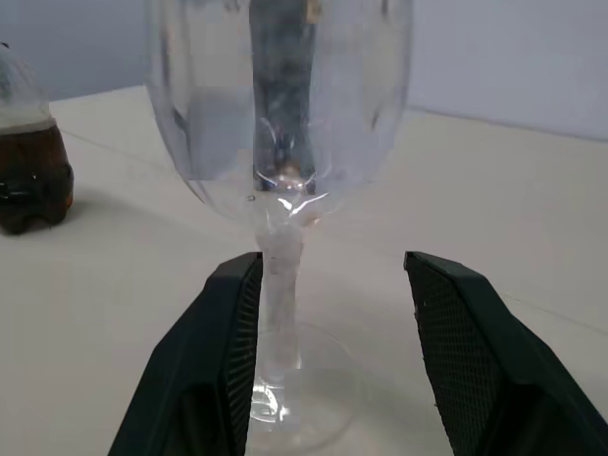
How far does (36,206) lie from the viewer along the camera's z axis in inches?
10.72

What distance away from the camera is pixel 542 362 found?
0.201ft

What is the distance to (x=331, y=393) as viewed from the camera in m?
0.166

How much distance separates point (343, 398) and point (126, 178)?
0.935ft

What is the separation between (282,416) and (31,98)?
0.872 ft

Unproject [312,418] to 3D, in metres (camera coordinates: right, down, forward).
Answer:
(0.004, 0.079, 0.158)

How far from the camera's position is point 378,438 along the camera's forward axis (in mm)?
151

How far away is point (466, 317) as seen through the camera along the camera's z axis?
0.069 metres

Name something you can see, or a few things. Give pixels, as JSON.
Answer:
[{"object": "stem", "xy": [279, 278]}]

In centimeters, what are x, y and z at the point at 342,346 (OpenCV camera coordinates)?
(1.8, 5.6, 18.0)

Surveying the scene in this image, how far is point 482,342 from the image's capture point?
6.4 cm

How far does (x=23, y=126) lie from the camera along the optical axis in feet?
0.835

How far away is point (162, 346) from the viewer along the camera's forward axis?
64mm

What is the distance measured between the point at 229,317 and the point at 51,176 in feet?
0.909

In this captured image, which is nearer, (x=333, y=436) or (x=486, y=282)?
(x=486, y=282)

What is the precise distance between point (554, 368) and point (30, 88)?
1.070 ft

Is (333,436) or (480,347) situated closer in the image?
(480,347)
